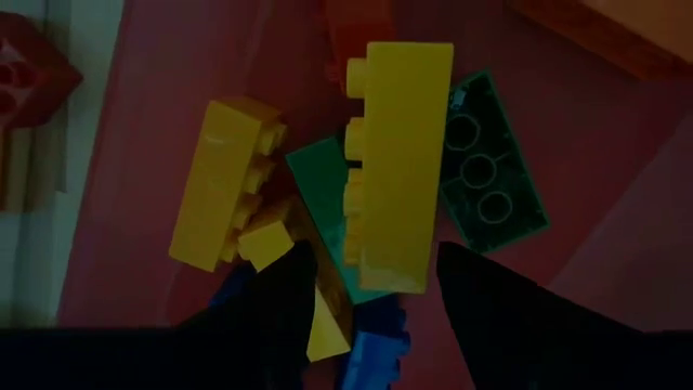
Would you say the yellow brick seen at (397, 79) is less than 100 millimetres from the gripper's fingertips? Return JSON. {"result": true}
